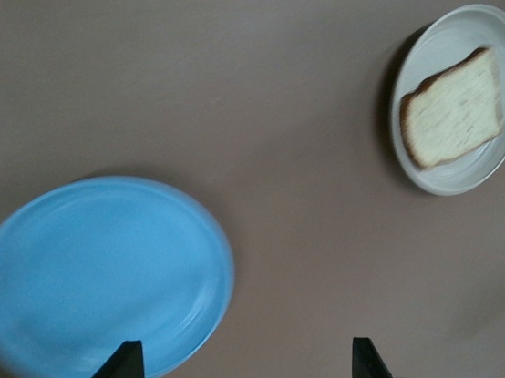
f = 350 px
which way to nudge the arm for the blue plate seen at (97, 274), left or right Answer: left
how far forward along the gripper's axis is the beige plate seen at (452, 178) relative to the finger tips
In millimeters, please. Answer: approx. 266 mm
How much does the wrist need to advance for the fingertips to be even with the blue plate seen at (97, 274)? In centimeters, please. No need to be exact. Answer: approx. 15 cm
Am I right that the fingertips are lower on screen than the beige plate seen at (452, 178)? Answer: yes
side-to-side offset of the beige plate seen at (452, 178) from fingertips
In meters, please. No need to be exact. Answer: 0.23 m right
